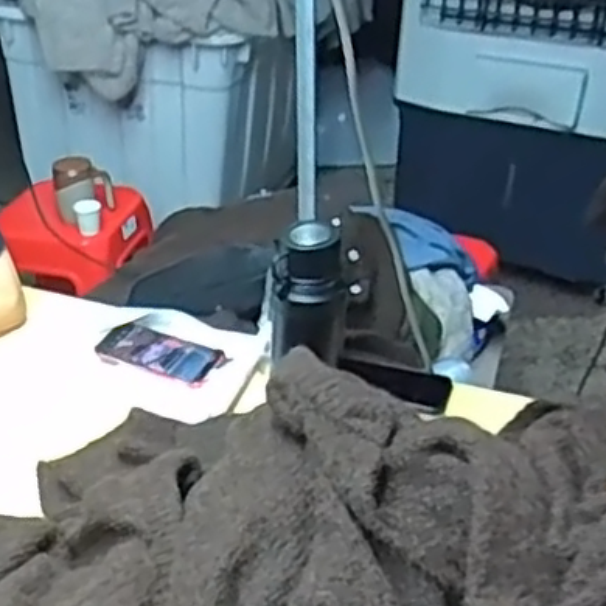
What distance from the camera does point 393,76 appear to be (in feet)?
8.900

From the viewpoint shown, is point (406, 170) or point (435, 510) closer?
point (435, 510)

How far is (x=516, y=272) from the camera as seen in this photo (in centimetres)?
258.5

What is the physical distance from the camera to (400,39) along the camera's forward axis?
8.402ft

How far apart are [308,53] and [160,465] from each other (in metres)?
0.480

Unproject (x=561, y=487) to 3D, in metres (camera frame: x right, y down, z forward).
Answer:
(0.202, 0.149, 0.765)

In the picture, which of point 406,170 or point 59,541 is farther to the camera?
point 406,170

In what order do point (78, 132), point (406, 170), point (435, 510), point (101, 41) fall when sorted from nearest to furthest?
point (435, 510) < point (101, 41) < point (78, 132) < point (406, 170)

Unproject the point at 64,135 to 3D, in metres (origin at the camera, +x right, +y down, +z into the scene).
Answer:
(-0.627, -0.439, 2.390)

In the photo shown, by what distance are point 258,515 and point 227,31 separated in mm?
1596

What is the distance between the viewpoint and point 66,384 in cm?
117.1

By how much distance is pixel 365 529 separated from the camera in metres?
0.697

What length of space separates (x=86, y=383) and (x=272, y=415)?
0.430 m

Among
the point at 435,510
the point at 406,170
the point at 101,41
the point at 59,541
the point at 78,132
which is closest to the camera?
the point at 435,510

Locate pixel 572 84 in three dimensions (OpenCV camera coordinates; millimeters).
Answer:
(606, -496, 2337)

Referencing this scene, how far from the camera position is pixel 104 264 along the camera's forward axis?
77.99 inches

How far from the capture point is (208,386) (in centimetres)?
115.5

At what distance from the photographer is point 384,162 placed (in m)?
2.835

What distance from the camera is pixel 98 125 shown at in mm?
2342

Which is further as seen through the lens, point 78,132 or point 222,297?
point 78,132

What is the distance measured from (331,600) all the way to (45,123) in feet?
6.564

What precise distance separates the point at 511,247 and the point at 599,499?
6.147 feet

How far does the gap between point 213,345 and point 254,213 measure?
265mm
